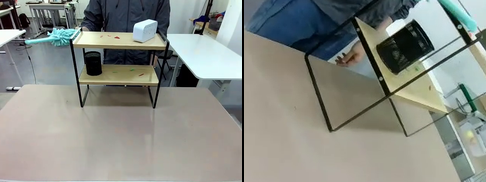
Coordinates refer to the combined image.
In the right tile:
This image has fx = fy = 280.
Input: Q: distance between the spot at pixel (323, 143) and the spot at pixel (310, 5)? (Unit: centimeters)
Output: Looks like 46.6cm.
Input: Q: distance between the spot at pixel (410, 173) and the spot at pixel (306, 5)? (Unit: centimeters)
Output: Looks like 61.1cm.
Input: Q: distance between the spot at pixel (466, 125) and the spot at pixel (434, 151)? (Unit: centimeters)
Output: Looks like 109.1cm.
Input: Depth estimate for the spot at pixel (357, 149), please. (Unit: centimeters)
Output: Around 66.9cm.
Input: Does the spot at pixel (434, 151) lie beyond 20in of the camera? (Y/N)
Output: Y
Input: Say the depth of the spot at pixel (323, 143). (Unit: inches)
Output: Close to 22.9in.
